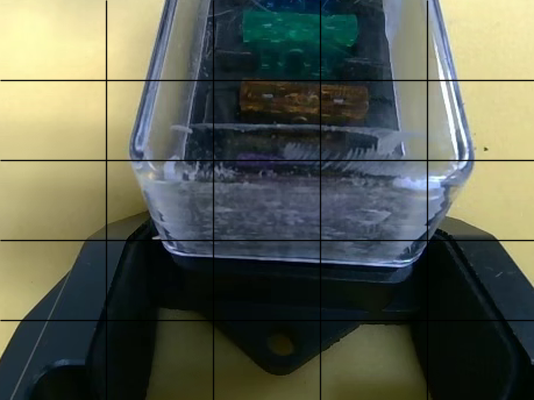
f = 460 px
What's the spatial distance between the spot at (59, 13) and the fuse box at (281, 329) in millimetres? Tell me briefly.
Looks like 114 millimeters.
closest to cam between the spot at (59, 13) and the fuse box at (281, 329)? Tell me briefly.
Looks like the fuse box at (281, 329).
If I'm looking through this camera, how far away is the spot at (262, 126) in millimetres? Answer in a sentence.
It's roughly 62 millimeters from the lens.
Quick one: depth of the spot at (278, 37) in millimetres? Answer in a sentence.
I'd estimate 77 millimeters.
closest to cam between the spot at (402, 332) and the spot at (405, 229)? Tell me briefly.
Going with the spot at (405, 229).
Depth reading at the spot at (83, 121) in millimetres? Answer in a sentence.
That's 110 millimeters.
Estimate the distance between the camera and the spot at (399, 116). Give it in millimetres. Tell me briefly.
Depth: 68 millimeters.
